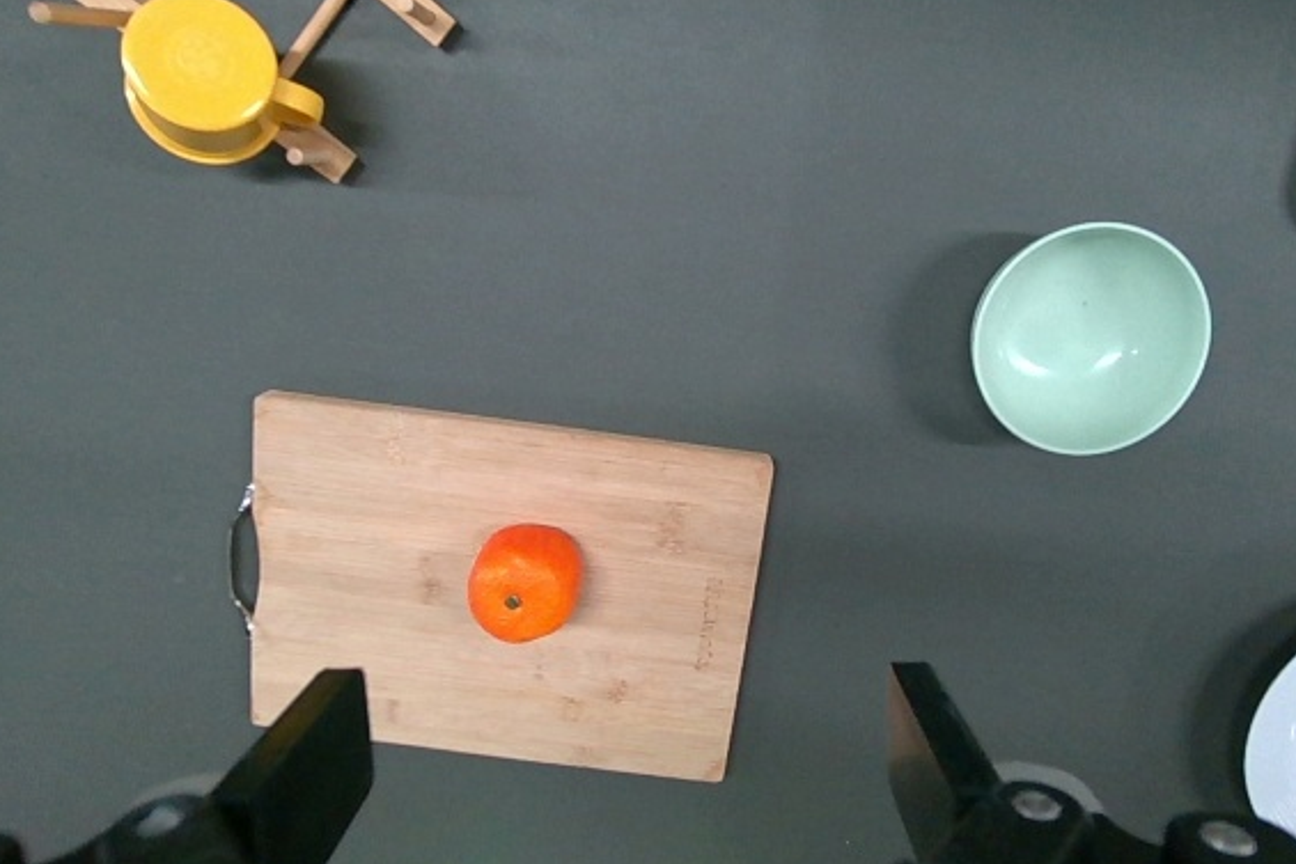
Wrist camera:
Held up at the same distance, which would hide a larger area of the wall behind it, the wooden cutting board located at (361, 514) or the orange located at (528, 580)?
The wooden cutting board.
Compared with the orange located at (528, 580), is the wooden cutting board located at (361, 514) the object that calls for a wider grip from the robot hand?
Yes.
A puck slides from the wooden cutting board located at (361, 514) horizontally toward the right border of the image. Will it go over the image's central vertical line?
Yes.
